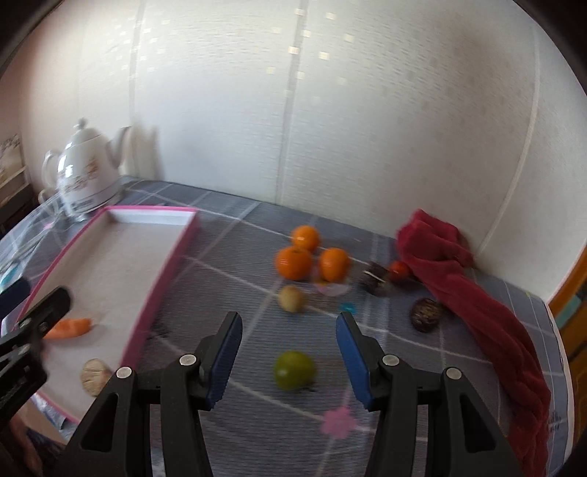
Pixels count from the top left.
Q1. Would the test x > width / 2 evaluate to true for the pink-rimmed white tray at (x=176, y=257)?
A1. no

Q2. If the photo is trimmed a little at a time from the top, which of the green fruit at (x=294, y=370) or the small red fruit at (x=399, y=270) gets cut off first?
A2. the small red fruit

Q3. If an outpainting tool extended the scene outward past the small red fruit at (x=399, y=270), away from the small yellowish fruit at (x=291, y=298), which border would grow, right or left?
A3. right

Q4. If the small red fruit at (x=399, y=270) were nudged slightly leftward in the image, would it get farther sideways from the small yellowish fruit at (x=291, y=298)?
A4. no

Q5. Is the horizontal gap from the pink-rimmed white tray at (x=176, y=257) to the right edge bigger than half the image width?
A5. yes

